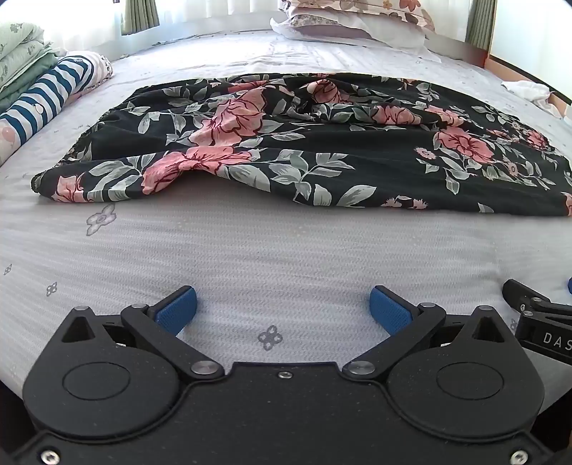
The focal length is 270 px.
- How far into the scene is pixel (212, 182), counting from the camera in centimetres?
- about 21.5 cm
- Is pixel (434, 310) farther from the camera than pixel (395, 287)? (Y/N)
- N
- Along the viewing direction, how far away is pixel (400, 154) in centimetres?
- about 25.6 cm
- Give the depth of pixel (274, 228) relative to the camera. (Unit: centimetres)
- about 18.3 cm
